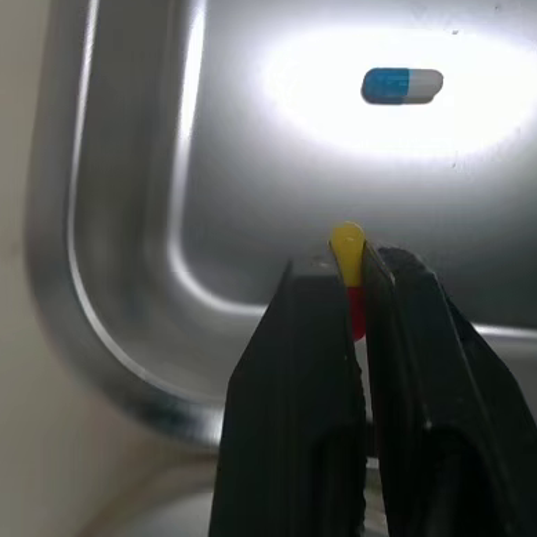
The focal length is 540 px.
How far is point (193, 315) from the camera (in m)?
0.14
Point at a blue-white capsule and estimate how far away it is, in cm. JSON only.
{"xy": [387, 84], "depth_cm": 14.4}
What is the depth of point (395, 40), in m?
0.15
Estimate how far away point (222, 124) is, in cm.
14.9
